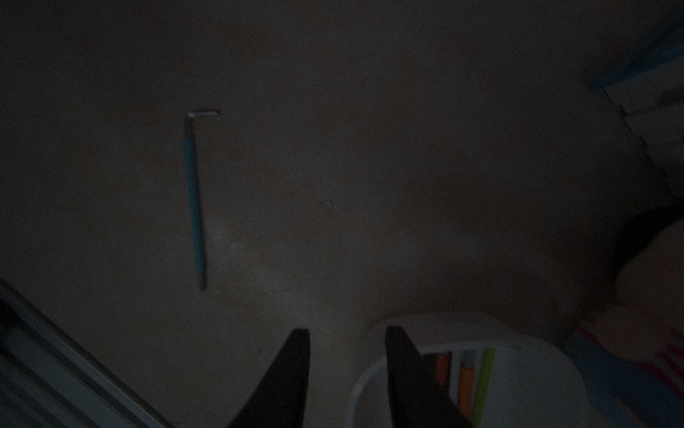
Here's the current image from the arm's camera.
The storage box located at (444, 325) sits 19 cm from the camera.
